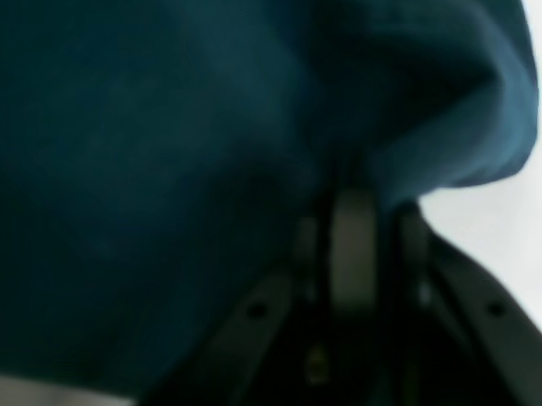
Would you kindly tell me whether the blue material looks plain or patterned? Plain, with no clear pattern.
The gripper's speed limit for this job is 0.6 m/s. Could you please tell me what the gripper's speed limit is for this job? The gripper's speed limit is 0.6 m/s.
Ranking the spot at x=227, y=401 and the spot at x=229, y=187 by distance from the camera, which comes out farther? spot at x=229, y=187
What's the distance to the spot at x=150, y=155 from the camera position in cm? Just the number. 14.6
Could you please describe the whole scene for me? A dark teal-blue piece of fabric fills most of the blurry view, with a folded part bulging out at the upper right. Dark gripper parts reach in from the bottom and appear to be pinching the fabric. A pale, whitish surface shows at the right side and in the bottom left corner.
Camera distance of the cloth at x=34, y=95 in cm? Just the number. 14.9
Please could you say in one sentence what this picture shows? It shows a blurry close-up of a dark gripper that seems to be holding a dark blue-teal fabric over a pale surface.
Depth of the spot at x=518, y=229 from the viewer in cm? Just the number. 16.7
